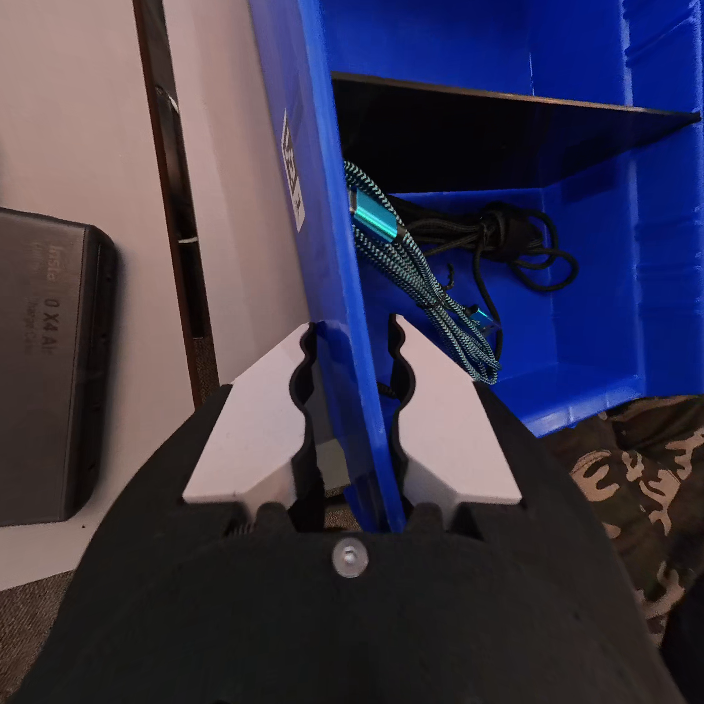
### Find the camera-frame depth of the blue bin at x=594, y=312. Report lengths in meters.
Its depth is about 0.200m.

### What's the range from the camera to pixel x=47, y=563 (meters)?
It's 0.142m away.

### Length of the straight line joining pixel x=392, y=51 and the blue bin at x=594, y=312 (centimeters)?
Just about 20.3cm.

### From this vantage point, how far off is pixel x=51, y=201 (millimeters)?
I'd say 135mm.

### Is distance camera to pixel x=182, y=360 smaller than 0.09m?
no

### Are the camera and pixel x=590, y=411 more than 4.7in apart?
yes

